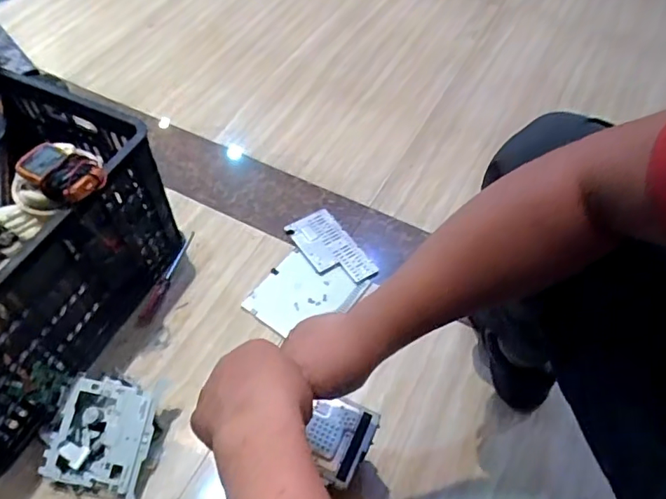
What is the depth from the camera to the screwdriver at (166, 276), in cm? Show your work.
Opposite edges: (191, 231), (145, 326)
Real size across the view: about 19.0 cm
Apparent size = sqrt((191 - 145)^2 + (326 - 231)^2) = 106 px
Focal length: about 540 px
Depth = focal length * real size / apparent size = 540 * 19.0 / 106 = 96.8 cm
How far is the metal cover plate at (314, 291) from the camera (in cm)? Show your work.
Opposite edges: (340, 266), (278, 335)
Real size across the view: about 16.4 cm
Apparent size = sqrt((340 - 278)^2 + (335 - 266)^2) = 93 px
Depth = focal length * real size / apparent size = 540 * 16.4 / 93 = 95.2 cm
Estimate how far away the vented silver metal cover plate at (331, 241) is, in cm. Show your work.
Opposite edges: (302, 218), (360, 283)
Real size across the view: about 16.5 cm
Apparent size = sqrt((360 - 302)^2 + (283 - 218)^2) = 87 px
Depth = focal length * real size / apparent size = 540 * 16.5 / 87 = 102.4 cm
